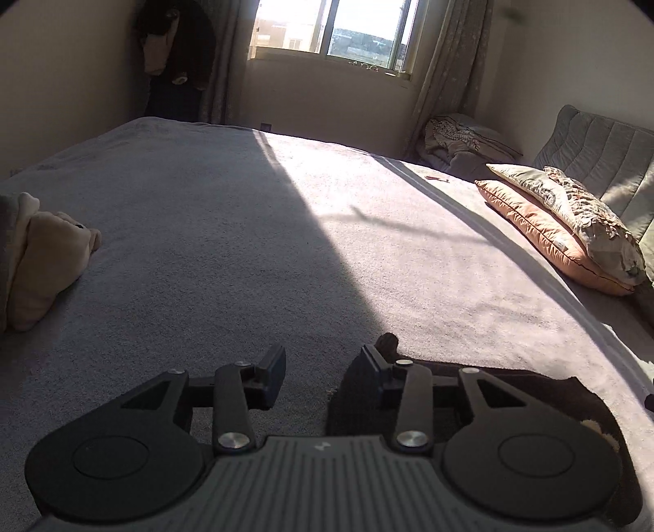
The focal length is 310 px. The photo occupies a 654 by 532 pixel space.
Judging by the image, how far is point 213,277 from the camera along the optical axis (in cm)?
37.0

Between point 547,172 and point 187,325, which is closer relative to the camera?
point 187,325

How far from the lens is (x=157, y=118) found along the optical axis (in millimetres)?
1137

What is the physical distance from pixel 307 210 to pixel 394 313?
11.85 inches

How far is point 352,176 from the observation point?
86.2 cm

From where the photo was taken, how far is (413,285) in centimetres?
44.9

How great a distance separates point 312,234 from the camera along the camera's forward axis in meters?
0.517

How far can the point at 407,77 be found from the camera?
187.4cm

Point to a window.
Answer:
(331,29)

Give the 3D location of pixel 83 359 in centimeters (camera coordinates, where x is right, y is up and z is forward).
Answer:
(-23.3, -8.1, 22.1)

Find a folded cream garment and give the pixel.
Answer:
(44, 262)

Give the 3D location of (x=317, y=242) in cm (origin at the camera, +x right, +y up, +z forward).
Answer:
(-0.6, 5.6, 49.5)

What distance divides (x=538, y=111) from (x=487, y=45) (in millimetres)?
788

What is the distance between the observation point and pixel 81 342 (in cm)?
23.6

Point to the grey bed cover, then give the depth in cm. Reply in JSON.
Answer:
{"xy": [254, 245], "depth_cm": 44.9}

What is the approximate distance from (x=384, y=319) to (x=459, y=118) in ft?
6.514

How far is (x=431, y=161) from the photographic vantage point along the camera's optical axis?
176.9 centimetres

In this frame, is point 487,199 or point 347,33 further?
point 347,33

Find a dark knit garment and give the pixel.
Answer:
(556, 391)

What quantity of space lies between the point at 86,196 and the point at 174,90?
1.616m

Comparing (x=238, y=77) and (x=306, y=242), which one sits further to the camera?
(x=238, y=77)
